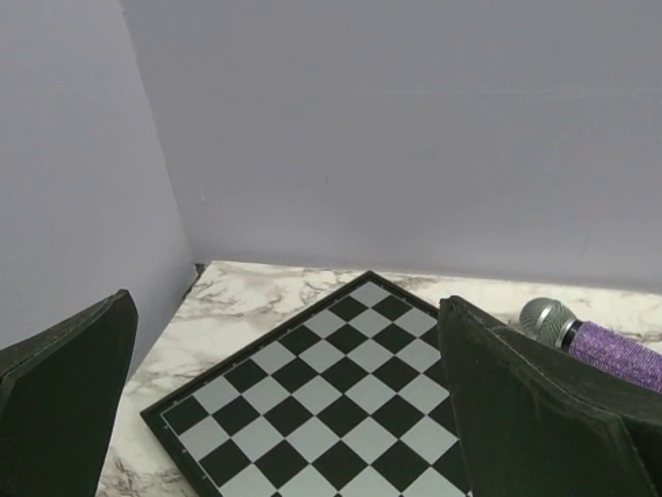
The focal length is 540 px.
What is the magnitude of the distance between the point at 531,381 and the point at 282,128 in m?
0.57

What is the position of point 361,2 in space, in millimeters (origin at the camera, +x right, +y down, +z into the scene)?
(30, -246, 529)

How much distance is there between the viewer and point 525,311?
572 mm

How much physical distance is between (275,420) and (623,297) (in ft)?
1.40

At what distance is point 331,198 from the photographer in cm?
67.1

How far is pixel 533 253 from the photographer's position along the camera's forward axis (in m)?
0.65

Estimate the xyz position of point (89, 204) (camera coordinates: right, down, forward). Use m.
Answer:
(-0.256, -0.046, 0.551)

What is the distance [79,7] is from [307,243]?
380 mm

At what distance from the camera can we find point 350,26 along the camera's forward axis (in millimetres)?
545

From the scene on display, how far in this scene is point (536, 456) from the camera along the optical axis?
8.7cm

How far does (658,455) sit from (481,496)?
6.6cm

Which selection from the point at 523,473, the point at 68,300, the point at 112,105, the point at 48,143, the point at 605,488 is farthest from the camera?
the point at 112,105

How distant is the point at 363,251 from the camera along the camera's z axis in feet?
2.31

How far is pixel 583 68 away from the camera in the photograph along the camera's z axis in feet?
1.71

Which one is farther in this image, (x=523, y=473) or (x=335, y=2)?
(x=335, y=2)

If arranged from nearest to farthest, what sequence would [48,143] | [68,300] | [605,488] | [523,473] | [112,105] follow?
[605,488]
[523,473]
[48,143]
[68,300]
[112,105]

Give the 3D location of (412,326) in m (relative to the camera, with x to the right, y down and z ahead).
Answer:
(0.088, 0.085, 0.590)

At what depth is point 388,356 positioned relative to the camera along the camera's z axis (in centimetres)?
55.4

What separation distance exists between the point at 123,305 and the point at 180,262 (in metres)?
0.63

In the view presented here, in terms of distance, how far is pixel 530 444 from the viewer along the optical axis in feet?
0.29

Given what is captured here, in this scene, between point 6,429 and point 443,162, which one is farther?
point 443,162

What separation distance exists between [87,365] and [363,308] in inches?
20.24
